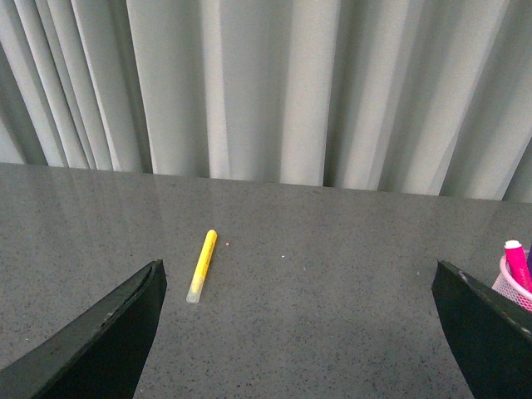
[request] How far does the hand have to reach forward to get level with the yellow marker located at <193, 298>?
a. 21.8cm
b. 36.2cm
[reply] a.
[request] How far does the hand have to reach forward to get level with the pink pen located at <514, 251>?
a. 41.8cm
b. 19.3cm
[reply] b.
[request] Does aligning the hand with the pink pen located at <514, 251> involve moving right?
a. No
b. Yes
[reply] b.
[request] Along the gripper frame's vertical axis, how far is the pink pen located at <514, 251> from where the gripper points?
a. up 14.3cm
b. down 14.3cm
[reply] b.
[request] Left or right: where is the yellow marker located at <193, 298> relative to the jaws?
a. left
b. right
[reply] a.
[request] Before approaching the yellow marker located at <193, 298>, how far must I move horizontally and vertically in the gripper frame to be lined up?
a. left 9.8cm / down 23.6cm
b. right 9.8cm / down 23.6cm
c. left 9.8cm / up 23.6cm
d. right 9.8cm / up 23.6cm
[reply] a.
